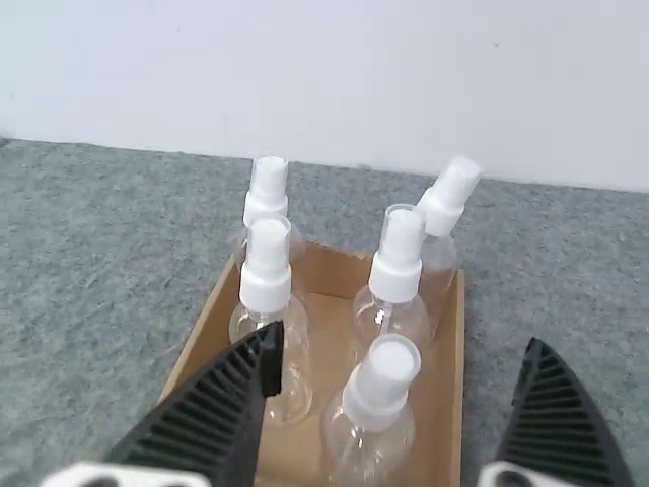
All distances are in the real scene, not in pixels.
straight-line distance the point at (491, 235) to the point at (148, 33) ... 0.419 meters
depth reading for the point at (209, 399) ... 0.097 meters
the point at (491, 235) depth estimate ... 0.479 meters
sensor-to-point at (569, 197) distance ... 0.521 meters
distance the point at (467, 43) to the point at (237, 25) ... 0.234 meters
